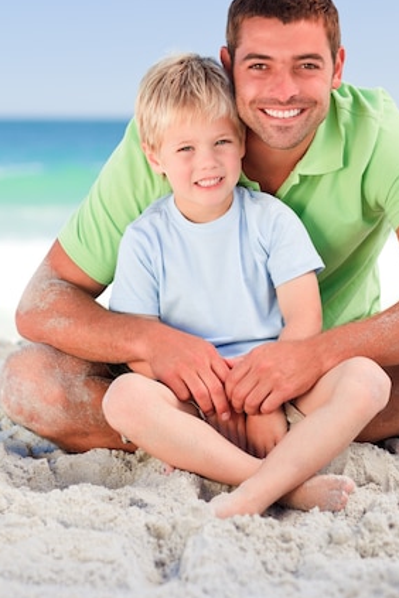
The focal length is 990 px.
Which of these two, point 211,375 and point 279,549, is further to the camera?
point 211,375

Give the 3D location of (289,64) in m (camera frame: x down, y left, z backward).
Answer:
(-0.67, -0.26, -2.79)

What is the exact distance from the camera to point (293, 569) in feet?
6.70

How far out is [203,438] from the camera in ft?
8.27

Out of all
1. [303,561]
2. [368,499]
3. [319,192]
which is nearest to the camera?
[303,561]

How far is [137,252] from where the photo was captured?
2778 millimetres

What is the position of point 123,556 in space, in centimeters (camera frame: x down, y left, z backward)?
(53, 16, -208)

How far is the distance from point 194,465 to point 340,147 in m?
1.02

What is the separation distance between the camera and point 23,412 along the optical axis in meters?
3.05

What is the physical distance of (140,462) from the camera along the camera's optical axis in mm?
2909

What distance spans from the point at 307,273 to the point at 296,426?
0.45 m

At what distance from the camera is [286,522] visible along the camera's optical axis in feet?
7.68

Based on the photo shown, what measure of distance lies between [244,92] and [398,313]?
759 millimetres

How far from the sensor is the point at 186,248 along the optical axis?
2778 millimetres

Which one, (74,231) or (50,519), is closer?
(50,519)

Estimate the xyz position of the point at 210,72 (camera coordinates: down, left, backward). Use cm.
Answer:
(-64, -3, -277)

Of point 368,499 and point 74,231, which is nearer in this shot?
point 368,499

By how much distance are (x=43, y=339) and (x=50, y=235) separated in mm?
9079

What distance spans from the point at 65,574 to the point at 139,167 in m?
1.39

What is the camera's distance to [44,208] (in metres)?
14.9

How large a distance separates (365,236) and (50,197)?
13796 millimetres

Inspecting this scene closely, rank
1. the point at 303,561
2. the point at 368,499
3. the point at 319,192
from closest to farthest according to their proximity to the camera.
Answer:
the point at 303,561 < the point at 368,499 < the point at 319,192

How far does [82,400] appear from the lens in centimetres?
300
